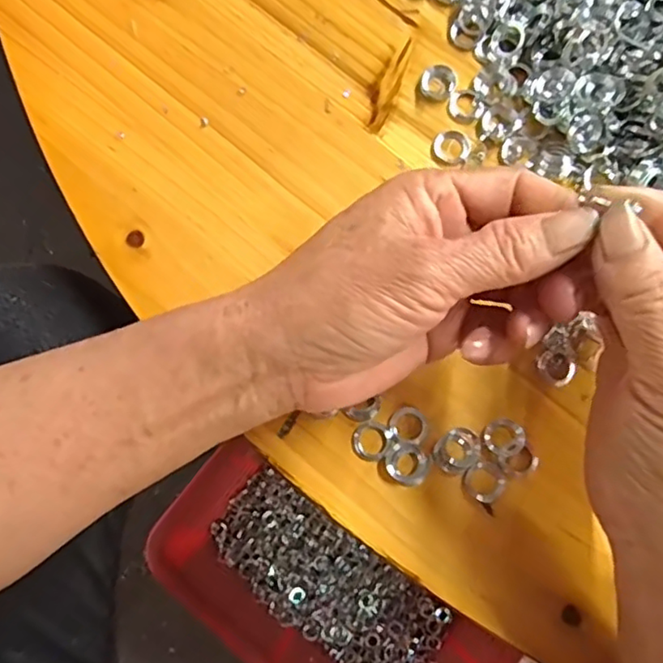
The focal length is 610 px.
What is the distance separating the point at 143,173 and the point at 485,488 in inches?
8.55

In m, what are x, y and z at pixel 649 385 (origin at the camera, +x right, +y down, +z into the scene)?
(0.098, 0.017, 0.188)

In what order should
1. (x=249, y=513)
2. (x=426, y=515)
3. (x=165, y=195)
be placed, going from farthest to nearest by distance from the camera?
(x=249, y=513)
(x=165, y=195)
(x=426, y=515)

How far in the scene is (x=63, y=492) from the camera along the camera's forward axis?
22.4 cm

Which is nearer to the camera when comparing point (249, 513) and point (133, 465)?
point (133, 465)

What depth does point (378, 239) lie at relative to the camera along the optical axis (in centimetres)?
19.7

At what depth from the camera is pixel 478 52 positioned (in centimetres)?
30.8

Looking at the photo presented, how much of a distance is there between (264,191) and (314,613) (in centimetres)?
54.8

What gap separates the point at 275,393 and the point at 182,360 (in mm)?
34

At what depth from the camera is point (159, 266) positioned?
29.1cm

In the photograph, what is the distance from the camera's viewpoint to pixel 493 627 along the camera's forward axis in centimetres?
25.3

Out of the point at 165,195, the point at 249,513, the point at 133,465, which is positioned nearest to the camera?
the point at 133,465

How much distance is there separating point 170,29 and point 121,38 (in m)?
0.025

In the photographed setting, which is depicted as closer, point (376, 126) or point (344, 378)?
point (344, 378)

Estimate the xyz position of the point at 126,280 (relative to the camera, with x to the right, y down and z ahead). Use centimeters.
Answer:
(-9.6, -2.4, 28.7)

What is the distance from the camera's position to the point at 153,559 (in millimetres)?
624

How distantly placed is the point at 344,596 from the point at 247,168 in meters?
0.547

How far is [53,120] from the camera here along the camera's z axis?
0.299 meters

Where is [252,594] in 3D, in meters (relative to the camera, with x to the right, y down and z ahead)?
(-0.090, 0.300, 0.698)

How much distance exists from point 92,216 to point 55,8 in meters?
0.117

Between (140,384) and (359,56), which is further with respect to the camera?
(359,56)

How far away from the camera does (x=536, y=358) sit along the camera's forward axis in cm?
27.5

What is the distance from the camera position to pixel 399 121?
30.3cm
